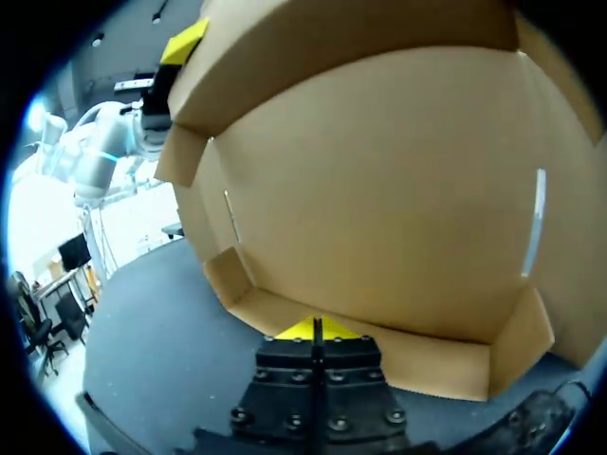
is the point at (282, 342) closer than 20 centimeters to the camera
yes
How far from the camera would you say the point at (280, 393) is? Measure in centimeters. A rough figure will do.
Depth: 5 centimeters.
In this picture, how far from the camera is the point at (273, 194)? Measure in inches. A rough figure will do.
Roughly 5 inches from the viewpoint.
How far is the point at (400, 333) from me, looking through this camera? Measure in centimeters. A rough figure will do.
Looks like 11 centimeters.
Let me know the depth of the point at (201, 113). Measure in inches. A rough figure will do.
That's 4 inches.
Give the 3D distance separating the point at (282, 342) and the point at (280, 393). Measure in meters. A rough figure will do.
approx 0.03 meters
